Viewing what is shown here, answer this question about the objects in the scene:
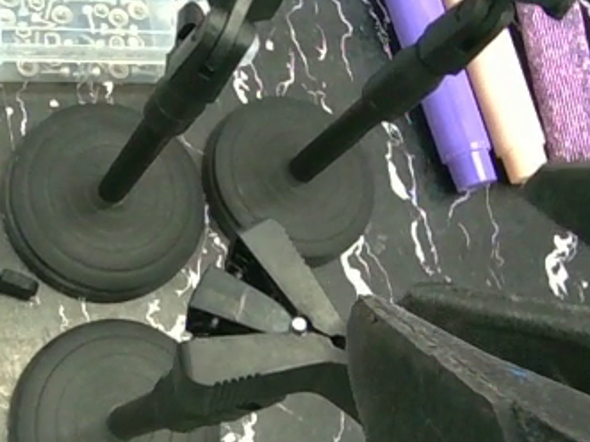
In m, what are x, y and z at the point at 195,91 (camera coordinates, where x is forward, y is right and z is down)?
(0.295, -0.039, -0.050)

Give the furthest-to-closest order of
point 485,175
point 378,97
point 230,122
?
point 485,175, point 230,122, point 378,97

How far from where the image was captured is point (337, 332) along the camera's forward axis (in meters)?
0.202

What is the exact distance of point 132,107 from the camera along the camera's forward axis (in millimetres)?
458

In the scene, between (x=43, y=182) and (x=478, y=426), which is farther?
(x=43, y=182)

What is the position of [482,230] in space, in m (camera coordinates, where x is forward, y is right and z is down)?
(0.543, 0.119, 0.006)

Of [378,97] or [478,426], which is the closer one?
[478,426]

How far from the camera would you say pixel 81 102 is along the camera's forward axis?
44.3 cm

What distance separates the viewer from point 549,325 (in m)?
0.166

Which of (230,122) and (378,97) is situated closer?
(378,97)

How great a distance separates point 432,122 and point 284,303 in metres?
0.356

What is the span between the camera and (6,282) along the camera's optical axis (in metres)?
0.376

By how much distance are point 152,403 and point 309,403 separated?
0.157 meters

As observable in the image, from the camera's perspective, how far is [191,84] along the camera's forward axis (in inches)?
11.41

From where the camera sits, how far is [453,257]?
0.526m

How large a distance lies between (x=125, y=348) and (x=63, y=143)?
0.118m

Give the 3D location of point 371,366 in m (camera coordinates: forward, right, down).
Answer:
(0.143, 0.013, 0.026)

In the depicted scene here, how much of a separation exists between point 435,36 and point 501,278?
23.4 centimetres

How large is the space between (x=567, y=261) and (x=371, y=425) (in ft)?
1.490

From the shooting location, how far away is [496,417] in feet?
0.322

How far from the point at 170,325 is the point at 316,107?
17.1 cm

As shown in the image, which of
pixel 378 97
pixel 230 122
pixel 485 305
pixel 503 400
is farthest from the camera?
pixel 230 122

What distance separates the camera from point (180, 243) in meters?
0.427
